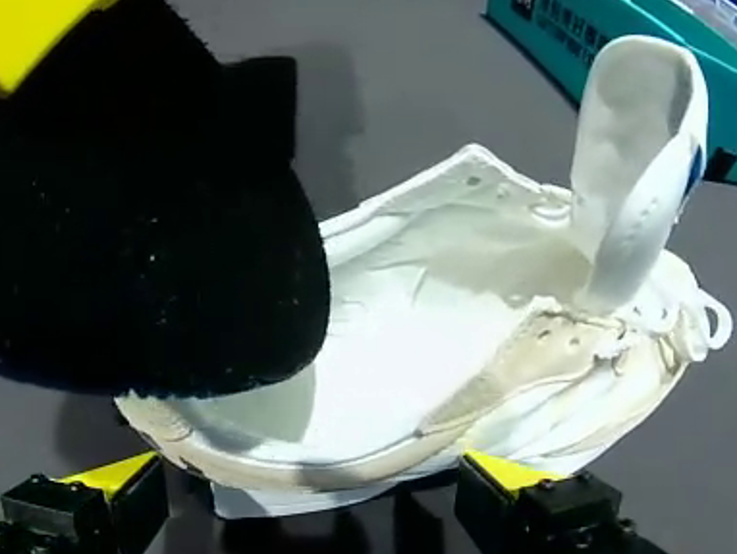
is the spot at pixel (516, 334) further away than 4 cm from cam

Yep

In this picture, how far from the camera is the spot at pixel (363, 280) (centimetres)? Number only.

15.4

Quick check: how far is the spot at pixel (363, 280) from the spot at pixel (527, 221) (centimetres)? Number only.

6.5

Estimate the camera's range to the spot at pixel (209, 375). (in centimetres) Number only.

5.7

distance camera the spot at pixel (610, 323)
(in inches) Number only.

4.3

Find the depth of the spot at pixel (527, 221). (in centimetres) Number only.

14.1

